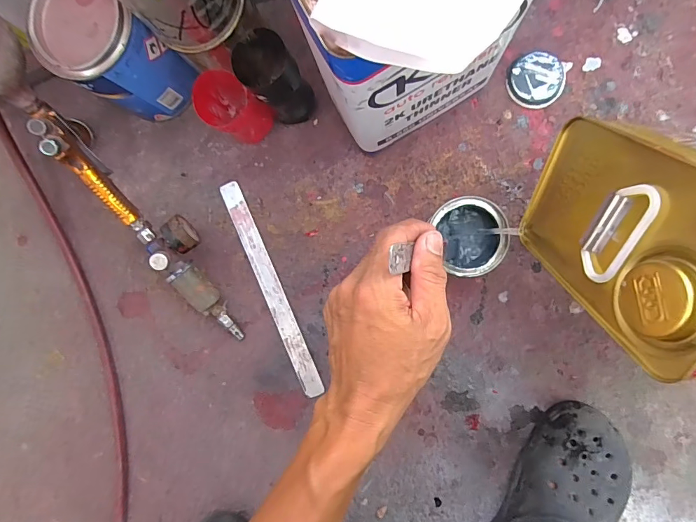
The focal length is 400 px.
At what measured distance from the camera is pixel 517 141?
46.9cm

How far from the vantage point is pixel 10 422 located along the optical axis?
568mm

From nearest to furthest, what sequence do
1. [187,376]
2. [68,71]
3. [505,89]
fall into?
[68,71]
[505,89]
[187,376]

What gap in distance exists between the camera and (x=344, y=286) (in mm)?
268

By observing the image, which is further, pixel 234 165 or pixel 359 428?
pixel 234 165

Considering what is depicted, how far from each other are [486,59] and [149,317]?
19.15 inches

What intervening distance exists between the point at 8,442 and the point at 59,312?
0.693ft

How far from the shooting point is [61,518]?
0.555 metres

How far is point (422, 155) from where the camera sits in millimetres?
480

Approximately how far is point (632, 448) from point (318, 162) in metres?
0.494

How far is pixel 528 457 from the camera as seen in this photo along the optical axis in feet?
1.464

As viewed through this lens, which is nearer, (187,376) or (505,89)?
(505,89)

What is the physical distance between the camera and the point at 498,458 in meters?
0.474

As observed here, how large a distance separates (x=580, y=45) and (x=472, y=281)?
0.292m

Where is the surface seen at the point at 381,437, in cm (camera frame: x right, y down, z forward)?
(2.2, 11.4, 26.0)

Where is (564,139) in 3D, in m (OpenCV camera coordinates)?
(0.158, -0.089, 0.297)

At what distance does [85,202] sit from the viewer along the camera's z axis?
53.4 cm

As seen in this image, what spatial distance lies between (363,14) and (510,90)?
307 mm

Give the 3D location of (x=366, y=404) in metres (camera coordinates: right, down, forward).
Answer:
(0.012, 0.092, 0.258)

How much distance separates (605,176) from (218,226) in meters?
0.413

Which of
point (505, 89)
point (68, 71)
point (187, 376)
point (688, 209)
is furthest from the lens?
point (187, 376)

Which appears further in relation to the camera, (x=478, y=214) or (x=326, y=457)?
(x=478, y=214)

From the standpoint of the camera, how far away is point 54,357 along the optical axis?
0.546 m
